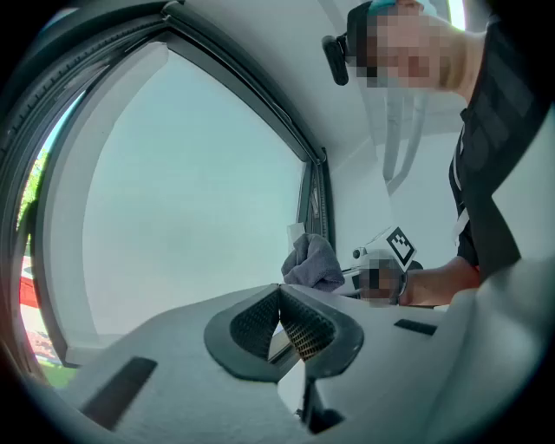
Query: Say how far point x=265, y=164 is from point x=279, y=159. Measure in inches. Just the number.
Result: 3.7
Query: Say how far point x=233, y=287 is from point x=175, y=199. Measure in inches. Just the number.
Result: 11.8
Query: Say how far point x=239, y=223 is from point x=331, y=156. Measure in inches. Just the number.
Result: 23.9
